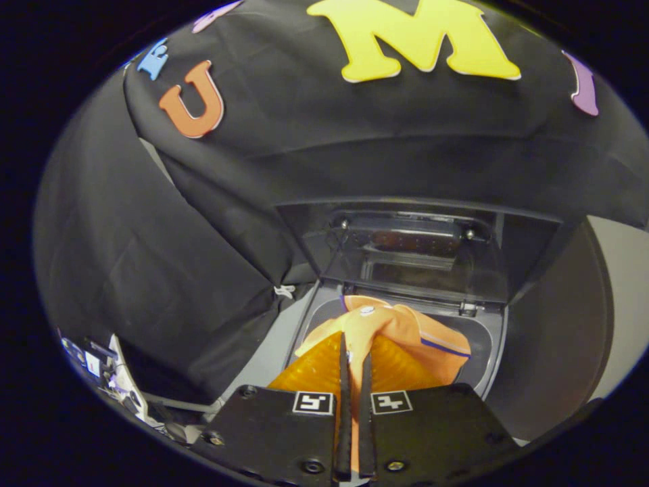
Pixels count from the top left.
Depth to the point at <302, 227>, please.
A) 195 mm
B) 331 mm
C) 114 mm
B)
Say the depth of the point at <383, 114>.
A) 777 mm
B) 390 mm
B)
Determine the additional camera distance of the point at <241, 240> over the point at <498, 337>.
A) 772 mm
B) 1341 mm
A)
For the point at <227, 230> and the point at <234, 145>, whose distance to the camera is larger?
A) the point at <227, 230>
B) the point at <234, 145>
A)
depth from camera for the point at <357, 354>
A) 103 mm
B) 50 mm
A)
